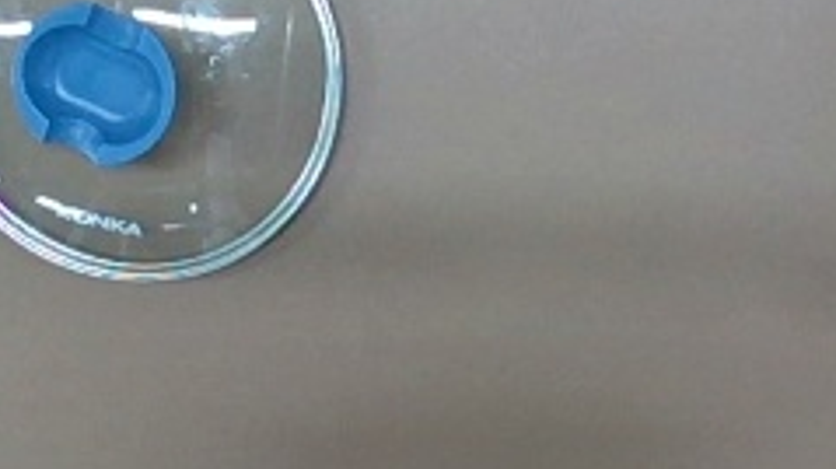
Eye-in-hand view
**Question:** Which side of centre would the blue knob at pixel (92, 78) appear on in a copy of this photo wrongly mirrored left-to-right twice, right or left?
**Answer:** left

**Question:** If the blue knob at pixel (92, 78) were pushed a little toward the right edge of the frame, would it get farther from the centre?
**Answer:** no

